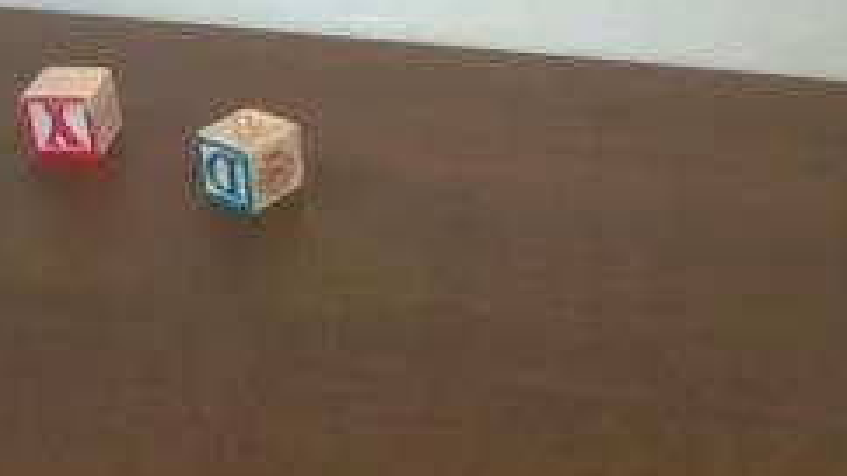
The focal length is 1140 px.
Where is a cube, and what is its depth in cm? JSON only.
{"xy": [246, 145], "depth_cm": 45.6}
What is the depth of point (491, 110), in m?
0.567
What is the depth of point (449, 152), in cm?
52.4
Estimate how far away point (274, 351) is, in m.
0.390
